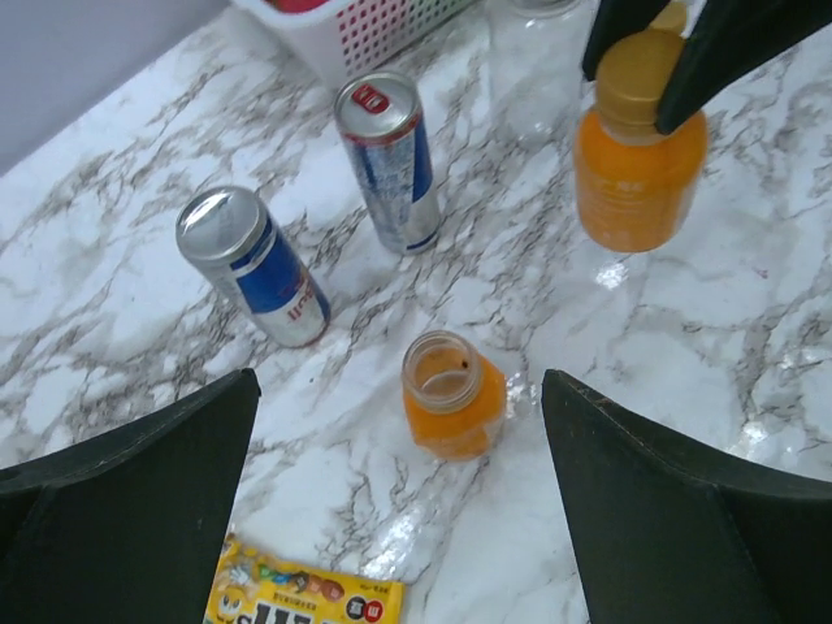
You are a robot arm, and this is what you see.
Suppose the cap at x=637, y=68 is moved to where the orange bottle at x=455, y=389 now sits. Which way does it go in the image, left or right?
left

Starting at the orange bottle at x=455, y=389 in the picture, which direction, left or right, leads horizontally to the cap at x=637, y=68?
right

